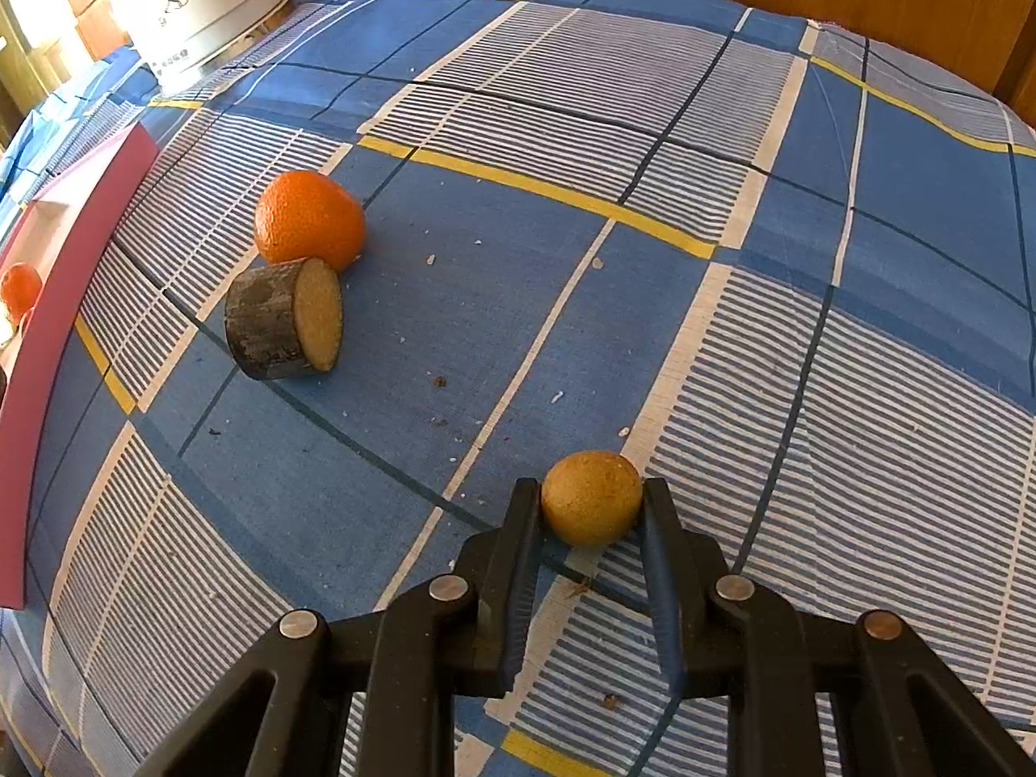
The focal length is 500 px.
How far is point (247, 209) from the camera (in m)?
0.18
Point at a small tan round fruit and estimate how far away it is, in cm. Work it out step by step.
Location: (593, 497)
Edge pixels: (540, 497), (641, 501)
Span in the image = sqrt((641 - 540)^2 + (501 - 497)^2) = 101 px
True span: about 2.3 cm
Depth = focal length * true span / span in the image = 500 * 2.3 / 101 = 11.4 cm
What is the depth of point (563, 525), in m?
0.11
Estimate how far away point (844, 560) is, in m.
0.11
